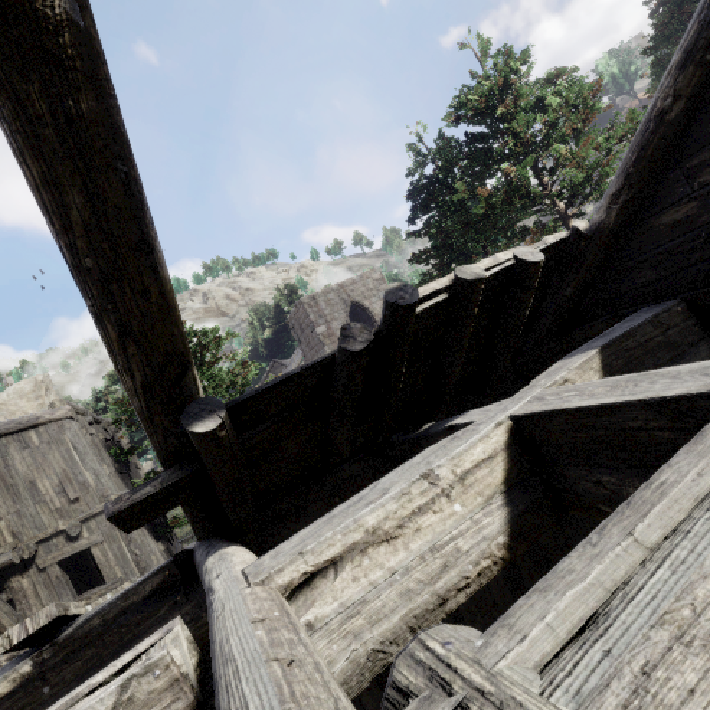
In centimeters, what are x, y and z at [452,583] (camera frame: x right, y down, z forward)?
(59, 136, 283)

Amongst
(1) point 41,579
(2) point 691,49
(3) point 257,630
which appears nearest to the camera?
(3) point 257,630

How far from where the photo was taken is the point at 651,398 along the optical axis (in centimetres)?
223

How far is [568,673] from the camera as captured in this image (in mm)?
960

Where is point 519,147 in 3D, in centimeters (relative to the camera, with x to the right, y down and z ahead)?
(391, -495, 1061)

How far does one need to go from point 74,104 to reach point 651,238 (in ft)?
16.1

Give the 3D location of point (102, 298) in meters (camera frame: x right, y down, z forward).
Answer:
(-1.32, -0.30, 2.43)

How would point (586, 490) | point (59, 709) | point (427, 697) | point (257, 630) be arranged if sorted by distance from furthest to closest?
point (586, 490)
point (59, 709)
point (257, 630)
point (427, 697)

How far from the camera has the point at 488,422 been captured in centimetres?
324

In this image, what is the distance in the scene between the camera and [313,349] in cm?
2969

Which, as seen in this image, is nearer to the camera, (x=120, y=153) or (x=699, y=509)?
(x=699, y=509)

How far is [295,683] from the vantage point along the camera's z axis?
1.48m

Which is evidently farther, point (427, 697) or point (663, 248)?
point (663, 248)

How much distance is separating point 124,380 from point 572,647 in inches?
107

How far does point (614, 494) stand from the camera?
2.71 m

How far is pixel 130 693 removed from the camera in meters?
2.27

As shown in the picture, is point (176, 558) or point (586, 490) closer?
point (586, 490)

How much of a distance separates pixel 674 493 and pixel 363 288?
28539 mm

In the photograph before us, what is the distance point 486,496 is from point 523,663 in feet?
6.82

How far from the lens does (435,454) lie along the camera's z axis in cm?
318

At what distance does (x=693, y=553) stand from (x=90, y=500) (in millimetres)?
13319

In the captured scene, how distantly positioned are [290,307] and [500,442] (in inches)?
2434

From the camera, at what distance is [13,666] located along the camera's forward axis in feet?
13.5
